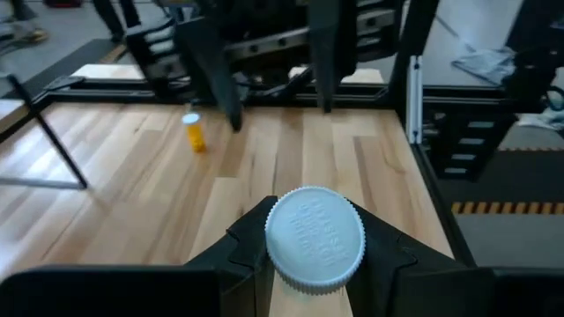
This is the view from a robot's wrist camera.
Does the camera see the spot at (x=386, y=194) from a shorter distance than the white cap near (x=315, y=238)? no
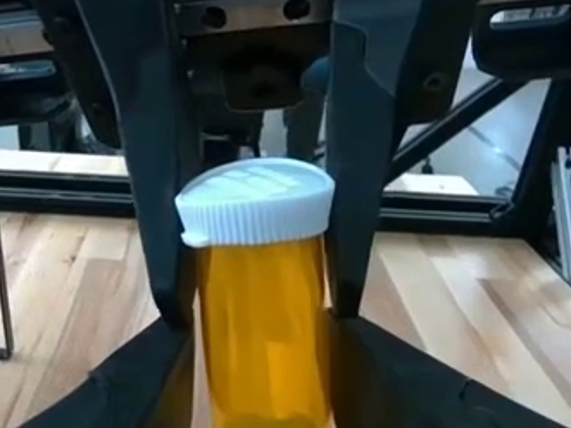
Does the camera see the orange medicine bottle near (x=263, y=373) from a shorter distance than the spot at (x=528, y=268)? yes
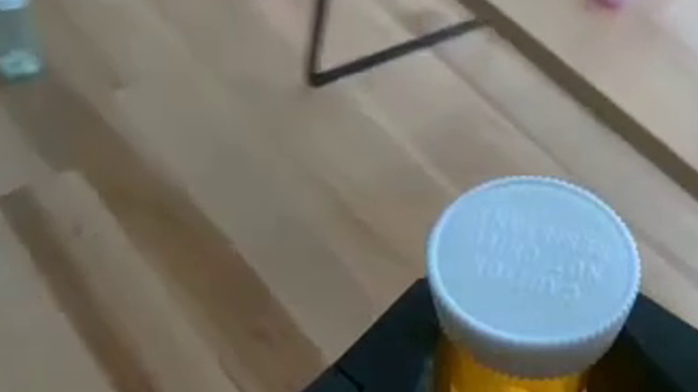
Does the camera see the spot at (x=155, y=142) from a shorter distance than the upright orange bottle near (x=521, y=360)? no
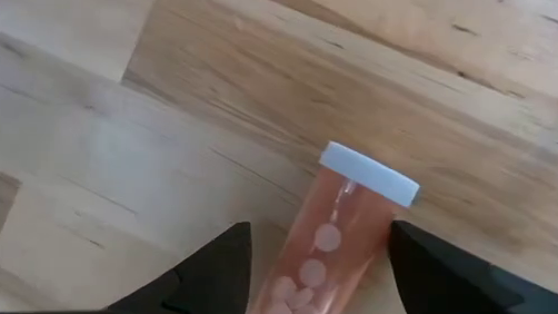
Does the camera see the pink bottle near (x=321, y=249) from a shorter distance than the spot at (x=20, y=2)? yes
